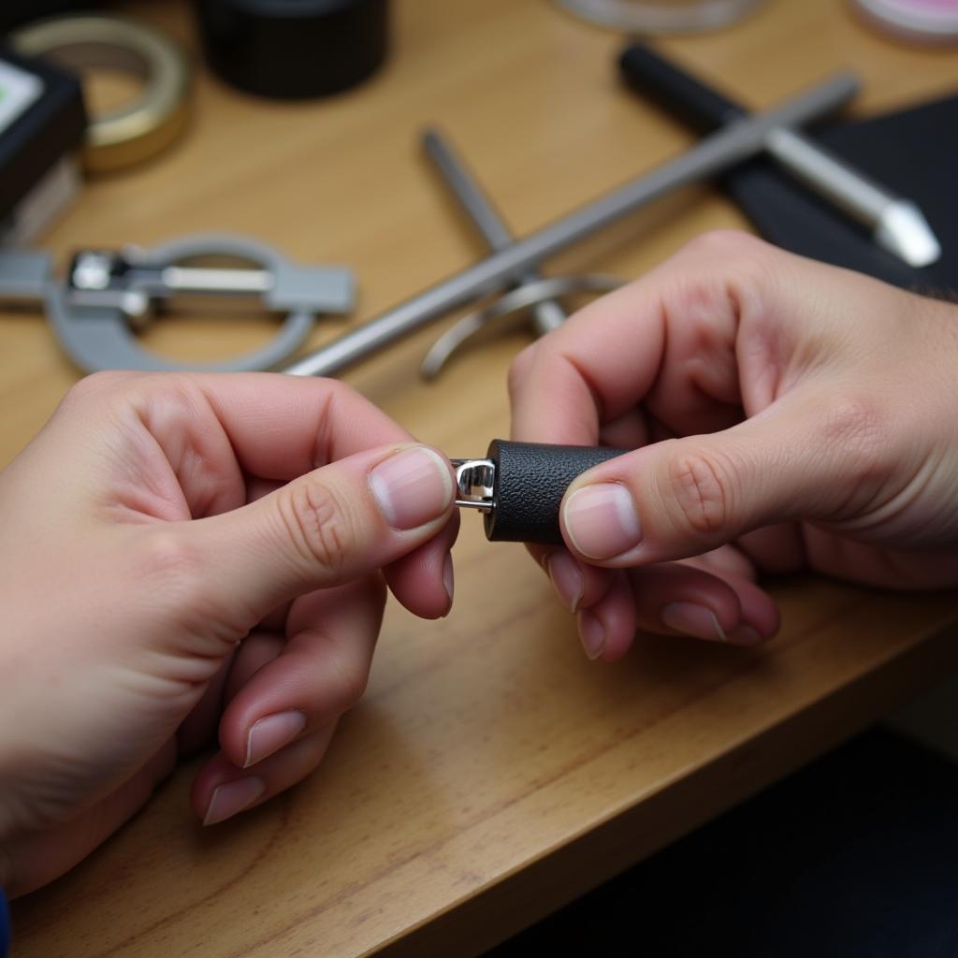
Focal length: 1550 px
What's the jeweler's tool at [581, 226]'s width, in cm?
0.8 centimetres
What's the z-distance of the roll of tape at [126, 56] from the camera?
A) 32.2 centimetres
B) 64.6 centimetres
B)
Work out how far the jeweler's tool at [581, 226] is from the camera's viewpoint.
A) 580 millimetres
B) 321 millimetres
A)
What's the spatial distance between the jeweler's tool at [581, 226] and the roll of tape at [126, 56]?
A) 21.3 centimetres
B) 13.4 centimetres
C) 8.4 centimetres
A)
